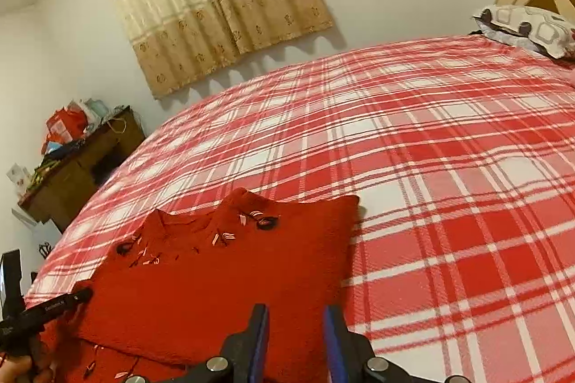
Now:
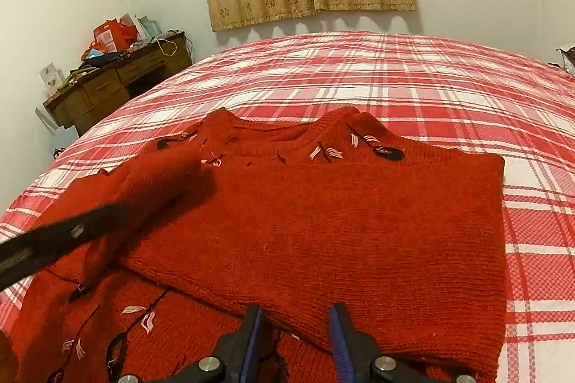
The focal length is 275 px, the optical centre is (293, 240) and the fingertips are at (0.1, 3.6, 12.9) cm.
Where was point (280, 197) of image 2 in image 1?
[196, 280]
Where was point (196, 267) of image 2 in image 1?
[153, 339]
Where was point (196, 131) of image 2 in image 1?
[141, 234]
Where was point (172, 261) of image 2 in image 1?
[138, 337]
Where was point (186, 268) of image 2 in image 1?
[147, 341]
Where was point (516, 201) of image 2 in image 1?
[375, 231]
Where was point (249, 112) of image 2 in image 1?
[177, 205]
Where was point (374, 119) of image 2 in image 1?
[257, 194]
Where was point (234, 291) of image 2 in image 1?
[180, 352]
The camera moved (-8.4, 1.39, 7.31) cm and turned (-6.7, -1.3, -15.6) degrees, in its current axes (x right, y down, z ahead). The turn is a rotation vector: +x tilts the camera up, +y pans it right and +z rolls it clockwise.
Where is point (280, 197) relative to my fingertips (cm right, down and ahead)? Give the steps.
Match in image 1: (196, 280)
Lens distortion: too large to triangulate
Depth ≈ 17.4 cm
Right of the camera = (x - centre x) * depth / focal length = (280 - 293) * 17.4 / 275 = -0.8 cm
Down from the camera = (y - centre y) * depth / focal length = (197 - 240) * 17.4 / 275 = -2.7 cm
Offset = (right, down, depth) - fingertips = (-0.8, -2.7, 17.4) - (0.1, 3.6, 12.9) = (-0.9, -6.3, 4.5) cm
Between the fingers? no
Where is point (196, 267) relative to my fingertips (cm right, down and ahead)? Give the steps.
Match in image 1: (153, 339)
Lens distortion: too large to triangulate
Depth ≈ 14.3 cm
Right of the camera ≈ -5.3 cm
Down from the camera ≈ 1.5 cm
Offset = (right, down, depth) - fingertips = (-5.3, 1.5, 14.3) - (0.1, 3.6, 12.9) = (-5.4, -2.1, 1.4) cm
Between the fingers? no
